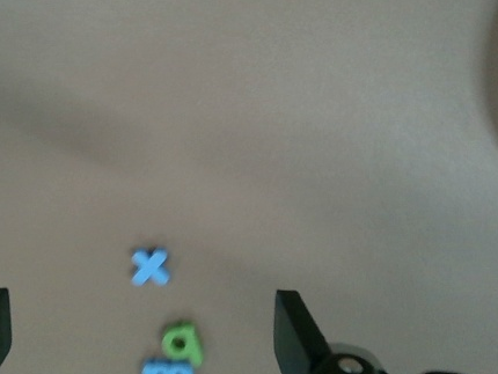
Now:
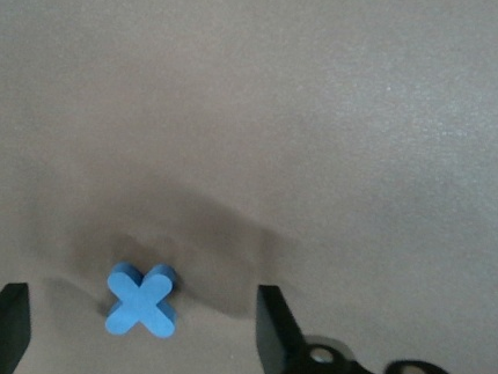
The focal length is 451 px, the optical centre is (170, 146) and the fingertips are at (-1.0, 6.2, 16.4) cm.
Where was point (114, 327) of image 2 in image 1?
[136, 282]
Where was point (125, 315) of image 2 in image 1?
[140, 274]
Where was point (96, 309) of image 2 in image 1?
[123, 274]
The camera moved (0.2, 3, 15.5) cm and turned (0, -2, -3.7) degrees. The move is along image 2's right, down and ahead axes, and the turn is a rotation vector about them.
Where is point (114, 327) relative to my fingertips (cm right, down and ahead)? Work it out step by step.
Match in image 1: (136, 282)
Lens distortion: small
Corrected for the turn = (136, 282) rotated by (0, 2, 3.7) degrees = (143, 280)
Shift in y = 280 − 327 = -47 px
Pixels from centre = 280 − 146 = 134 px
Depth = (focal length × move down − pixels from centre × move ahead) ÷ shift = (451 × 3 − 134 × 15.5) ÷ (-47) = (1353 − 2077) ÷ (-47) = -724 ÷ (-47) = 15.4 cm
Right of the camera = (x − centre x) × depth ÷ focal length = (114 − 170) × 15.4 ÷ 451 = -1.9 cm
Down from the camera = (y − centre y) × depth ÷ focal length = (327 − 146) × 15.4 ÷ 451 = 6.2 cm
From the fingertips = (right, down, depth) − fingertips = (-1.9, 6.2, 15.4) − (-1.0, 6.2, 16.4) = (-0.9, 0.0, -1.0) cm
Between the fingers? yes
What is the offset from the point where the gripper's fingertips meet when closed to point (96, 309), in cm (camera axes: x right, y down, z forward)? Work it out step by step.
Match in image 1: (123, 274)
Lens distortion: small
Corrected for the turn = (123, 274) rotated by (0, 2, 3.7) degrees = (131, 271)
Shift in y = 271 − 309 = -38 px
Pixels from centre = 271 − 146 = 125 px
Depth = (focal length × move down − pixels from centre × move ahead) ÷ shift = (451 × 3 − 125 × 15.5) ÷ (-38) = (1353 − 1937.5) ÷ (-38) = -584.5 ÷ (-38) = 15.4 cm
Right of the camera = (x − centre x) × depth ÷ focal length = (96 − 170) × 15.4 ÷ 451 = -2.5 cm
Down from the camera = (y − centre y) × depth ÷ focal length = (309 − 146) × 15.4 ÷ 451 = 5.6 cm
From the fingertips = (right, down, depth) − fingertips = (-2.5, 5.6, 15.4) − (-1.0, 6.2, 16.4) = (-1.5, -0.6, -1.0) cm
Between the fingers? yes
